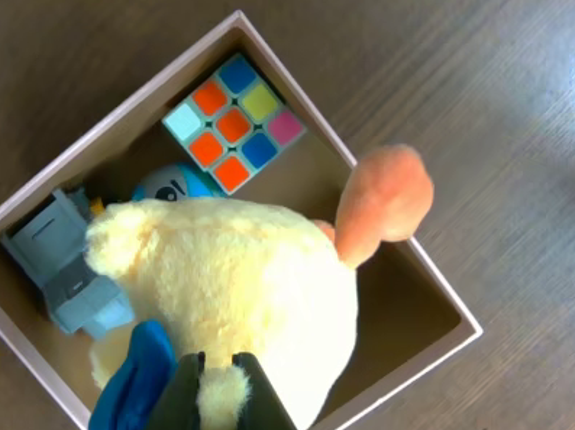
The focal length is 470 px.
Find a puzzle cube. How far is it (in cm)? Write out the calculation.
Position in the image: (232, 123)
Opposite edges: (200, 86), (266, 164)
Apparent size = sqrt((266 - 200)^2 + (164 - 86)^2) = 102 px
Real size: about 5.6 cm
Distance from the camera = focal length * real size / apparent size = 470 * 5.6 / 102 = 25.8 cm
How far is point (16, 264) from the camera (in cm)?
27.0
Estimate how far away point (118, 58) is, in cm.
31.1
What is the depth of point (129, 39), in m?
0.309
